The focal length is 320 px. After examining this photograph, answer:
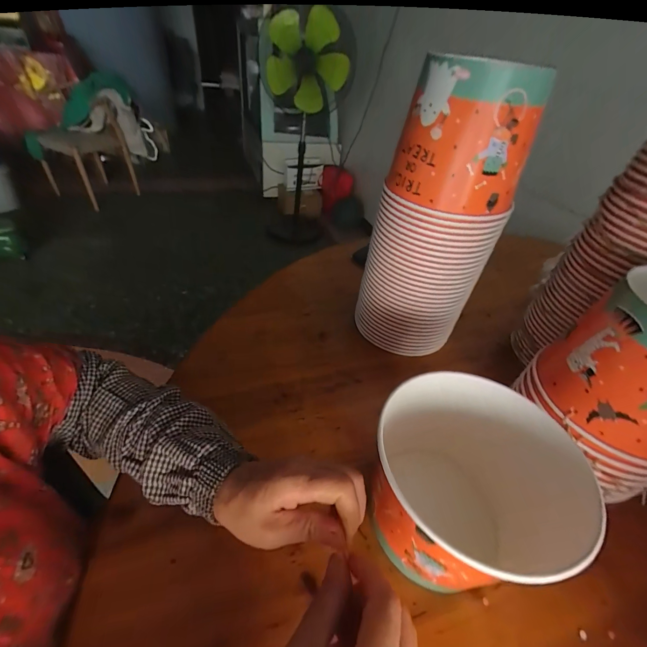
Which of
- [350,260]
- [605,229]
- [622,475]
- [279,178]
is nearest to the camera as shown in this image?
[622,475]

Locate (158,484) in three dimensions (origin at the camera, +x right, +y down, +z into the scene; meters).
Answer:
(-0.142, 0.139, 0.275)

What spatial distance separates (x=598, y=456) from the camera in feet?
1.080

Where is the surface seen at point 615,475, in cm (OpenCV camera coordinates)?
(30.3, 15.8, 33.2)

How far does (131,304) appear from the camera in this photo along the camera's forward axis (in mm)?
1823

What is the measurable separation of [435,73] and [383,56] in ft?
5.742

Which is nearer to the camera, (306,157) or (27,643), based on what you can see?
(27,643)

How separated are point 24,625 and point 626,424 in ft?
1.654

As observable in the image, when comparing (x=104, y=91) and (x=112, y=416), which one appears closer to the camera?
(x=112, y=416)

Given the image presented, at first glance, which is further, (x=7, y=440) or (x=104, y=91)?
(x=104, y=91)

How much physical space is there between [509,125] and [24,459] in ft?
1.680

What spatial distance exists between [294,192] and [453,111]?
252.3 cm

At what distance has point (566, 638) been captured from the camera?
275 millimetres

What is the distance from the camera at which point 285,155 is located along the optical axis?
255.1 cm

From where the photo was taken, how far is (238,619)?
26.4 centimetres

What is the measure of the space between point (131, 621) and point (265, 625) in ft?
0.354

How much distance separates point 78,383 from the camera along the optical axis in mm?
318

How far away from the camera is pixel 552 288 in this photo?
0.475m

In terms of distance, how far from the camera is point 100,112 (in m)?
2.096

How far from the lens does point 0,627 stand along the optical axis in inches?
7.85

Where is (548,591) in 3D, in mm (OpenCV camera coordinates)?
(210, 250, 298)

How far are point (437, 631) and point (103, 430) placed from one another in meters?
0.353

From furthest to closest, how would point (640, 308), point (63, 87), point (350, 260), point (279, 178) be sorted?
1. point (279, 178)
2. point (63, 87)
3. point (350, 260)
4. point (640, 308)
